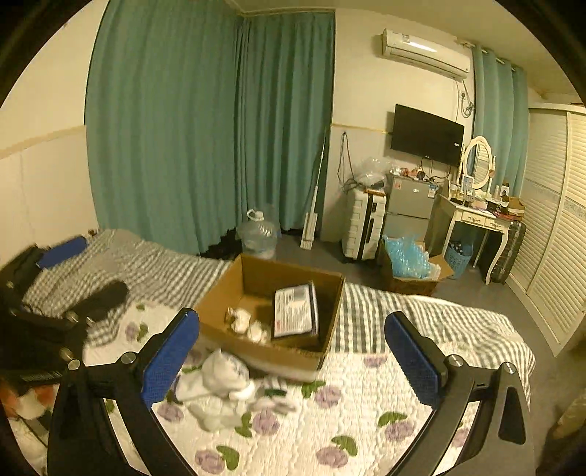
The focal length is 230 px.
Operator: Locate a bed with one point. Answer in JSON.
Robot: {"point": [421, 322]}
Operator: What's the distance to the surface at [311, 189] from the camera position? (in meters) Answer in JSON.
Robot: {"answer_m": 2.11}
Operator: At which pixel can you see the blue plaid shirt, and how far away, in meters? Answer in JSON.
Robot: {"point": null, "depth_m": null}
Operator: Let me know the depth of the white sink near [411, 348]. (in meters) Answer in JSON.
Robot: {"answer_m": null}
